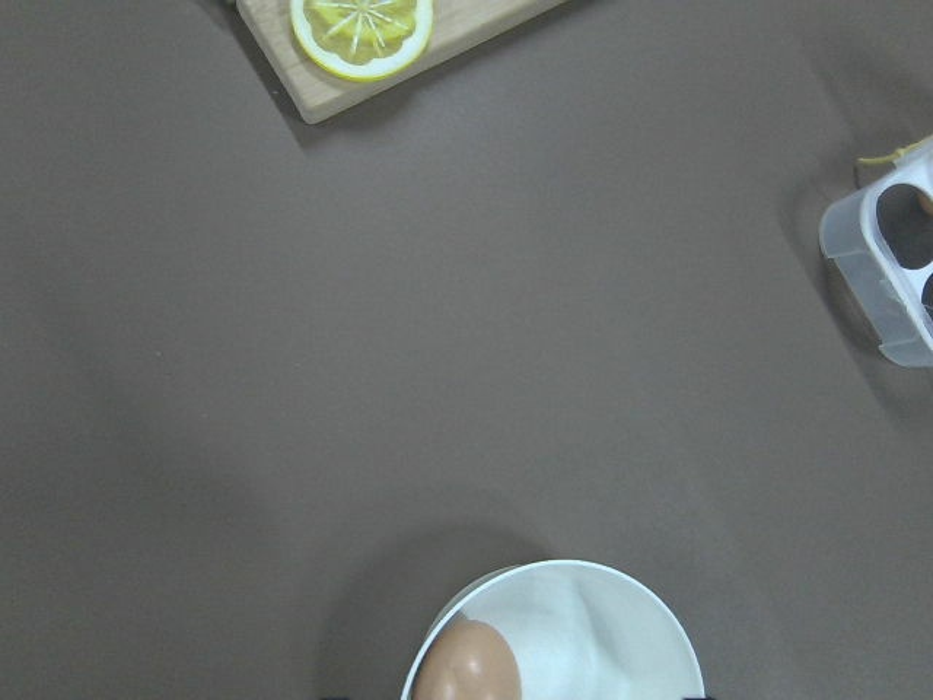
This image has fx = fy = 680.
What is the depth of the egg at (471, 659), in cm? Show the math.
Real size ≈ 3.6 cm
Edge pixels: (423, 659), (515, 659)
Size in the image = 515 − 423 = 92 px
Distance = focal length × real size ÷ size in the image = 680 × 3.6 ÷ 92 = 26.6 cm
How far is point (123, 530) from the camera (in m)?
0.272
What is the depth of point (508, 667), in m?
0.265
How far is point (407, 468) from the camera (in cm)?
29.6
